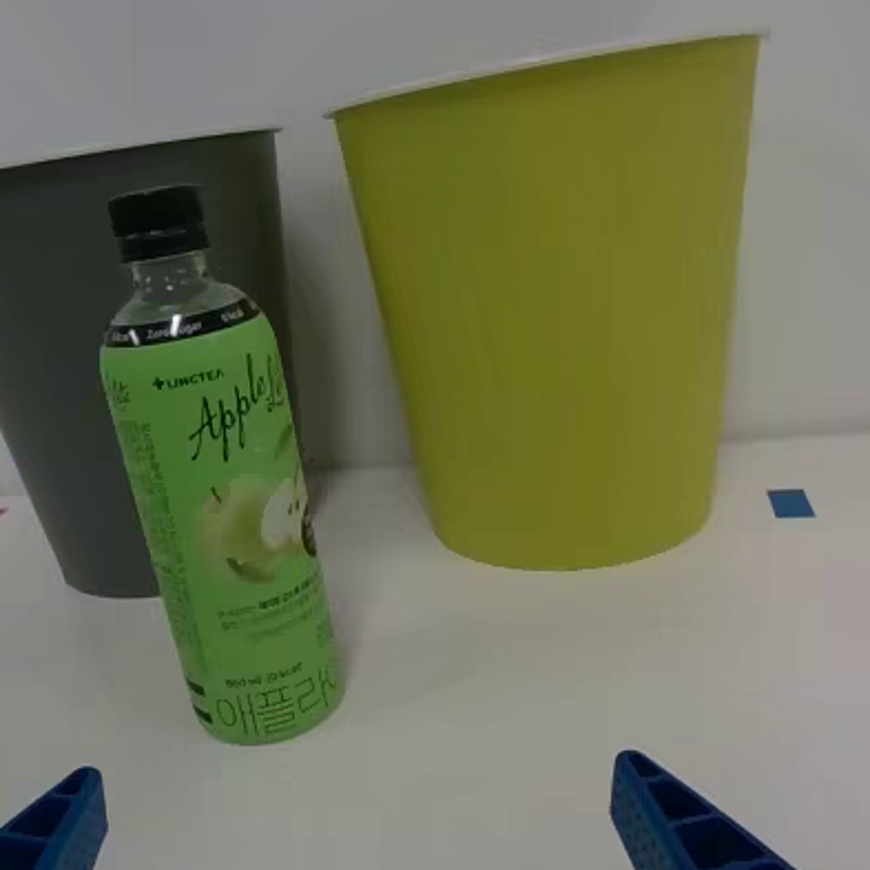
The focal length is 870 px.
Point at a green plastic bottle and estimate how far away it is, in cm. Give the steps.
Location: (224, 488)
Edges: (152, 194), (274, 743)
Apparent size = √((274 - 152)² + (743 - 194)²) = 562 px
True size ≈ 20.7 cm
Distance = focal length × true size / apparent size = 870 × 20.7 / 562 = 32.0 cm
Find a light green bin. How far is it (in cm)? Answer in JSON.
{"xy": [552, 299], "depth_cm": 37.8}
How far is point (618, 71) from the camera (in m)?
0.331
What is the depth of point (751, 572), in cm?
41.4
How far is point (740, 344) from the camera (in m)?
0.545
